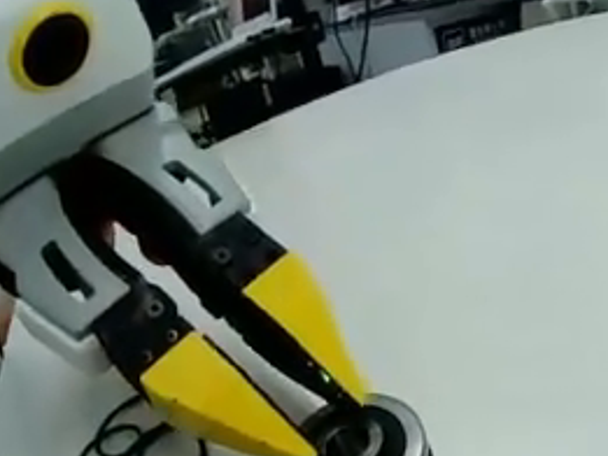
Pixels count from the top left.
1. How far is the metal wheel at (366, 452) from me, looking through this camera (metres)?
0.119 metres
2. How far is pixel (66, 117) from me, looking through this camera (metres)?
0.144 metres
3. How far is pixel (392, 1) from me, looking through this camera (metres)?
2.787 metres
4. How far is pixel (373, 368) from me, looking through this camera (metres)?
0.175 metres
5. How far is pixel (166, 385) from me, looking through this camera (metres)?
0.119 metres
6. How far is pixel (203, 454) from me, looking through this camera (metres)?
0.165 metres
